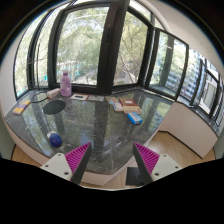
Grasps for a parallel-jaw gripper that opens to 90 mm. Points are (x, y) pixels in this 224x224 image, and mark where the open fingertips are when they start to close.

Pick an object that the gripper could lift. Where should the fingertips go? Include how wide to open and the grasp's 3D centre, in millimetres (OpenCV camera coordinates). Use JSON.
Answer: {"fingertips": [[48, 142], [59, 134]], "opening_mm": 85, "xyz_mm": [-309, 143, 372]}

